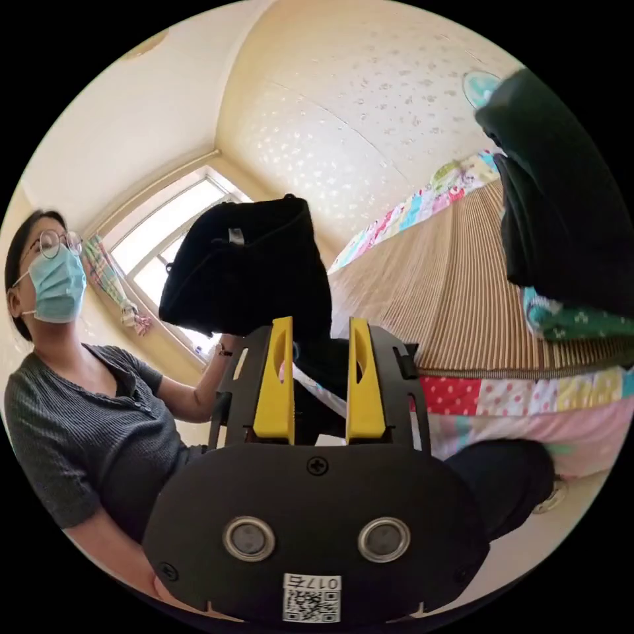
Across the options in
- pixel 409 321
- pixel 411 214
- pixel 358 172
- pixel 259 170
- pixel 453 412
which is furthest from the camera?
pixel 259 170

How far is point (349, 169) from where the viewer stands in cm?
130.2

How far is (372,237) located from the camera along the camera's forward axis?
1208 millimetres

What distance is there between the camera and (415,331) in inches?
13.46

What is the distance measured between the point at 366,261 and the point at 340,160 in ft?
3.877

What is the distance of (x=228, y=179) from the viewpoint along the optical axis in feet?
5.959

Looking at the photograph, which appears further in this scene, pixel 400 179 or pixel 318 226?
pixel 318 226

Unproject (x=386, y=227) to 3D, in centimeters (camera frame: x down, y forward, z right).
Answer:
(-65.2, 110.3, 46.8)

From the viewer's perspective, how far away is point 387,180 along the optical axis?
1193 millimetres

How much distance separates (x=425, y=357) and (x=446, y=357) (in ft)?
0.119

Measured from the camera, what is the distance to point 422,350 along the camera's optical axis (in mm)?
292

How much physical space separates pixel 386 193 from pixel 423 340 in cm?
156.3

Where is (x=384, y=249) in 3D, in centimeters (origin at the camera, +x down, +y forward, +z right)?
(-36.2, 82.9, 32.9)

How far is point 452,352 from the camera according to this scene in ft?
0.796

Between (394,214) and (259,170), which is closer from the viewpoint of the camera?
(394,214)

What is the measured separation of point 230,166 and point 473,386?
308.8 cm

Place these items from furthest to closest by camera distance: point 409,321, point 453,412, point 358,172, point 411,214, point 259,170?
point 259,170, point 358,172, point 411,214, point 409,321, point 453,412

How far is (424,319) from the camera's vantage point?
0.341 meters

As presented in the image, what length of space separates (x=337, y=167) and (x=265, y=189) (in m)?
1.131

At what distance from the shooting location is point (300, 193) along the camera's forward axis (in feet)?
6.025

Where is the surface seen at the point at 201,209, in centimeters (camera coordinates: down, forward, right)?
(-150.4, 186.4, -152.1)

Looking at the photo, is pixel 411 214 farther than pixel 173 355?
No

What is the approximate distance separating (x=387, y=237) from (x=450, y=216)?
448 millimetres
